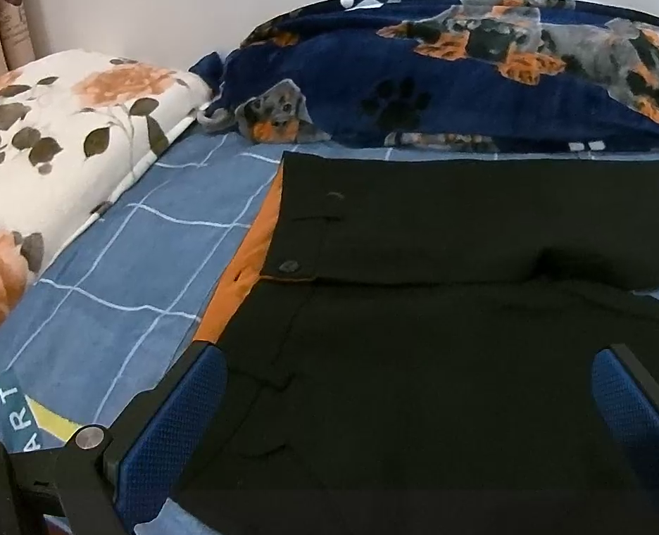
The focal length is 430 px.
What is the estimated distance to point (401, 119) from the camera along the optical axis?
476 mm

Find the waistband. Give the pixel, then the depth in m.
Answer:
[258, 234], 0.384 m

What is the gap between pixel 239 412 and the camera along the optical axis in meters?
0.252

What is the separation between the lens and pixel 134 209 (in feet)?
1.493

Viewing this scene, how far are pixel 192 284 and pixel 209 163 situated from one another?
221mm

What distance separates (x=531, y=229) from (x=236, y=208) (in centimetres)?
29.4

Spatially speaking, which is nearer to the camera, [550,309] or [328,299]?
[550,309]

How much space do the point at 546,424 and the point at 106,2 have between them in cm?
93.7

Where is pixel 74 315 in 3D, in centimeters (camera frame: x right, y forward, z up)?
(-23.8, 35.1, -4.9)

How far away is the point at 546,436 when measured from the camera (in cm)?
20.5

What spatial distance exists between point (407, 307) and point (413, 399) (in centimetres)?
6.8

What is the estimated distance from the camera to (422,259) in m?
0.320

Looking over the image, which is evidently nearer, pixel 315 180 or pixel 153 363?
pixel 153 363

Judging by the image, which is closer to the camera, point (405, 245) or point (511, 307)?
point (511, 307)

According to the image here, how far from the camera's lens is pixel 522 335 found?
257mm

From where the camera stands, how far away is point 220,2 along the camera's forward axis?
61.9cm

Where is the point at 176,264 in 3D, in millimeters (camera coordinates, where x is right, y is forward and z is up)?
(-144, 390, 0)

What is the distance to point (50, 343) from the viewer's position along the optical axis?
12.87 inches

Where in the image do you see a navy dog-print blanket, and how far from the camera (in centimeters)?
(477,72), 43.8 centimeters
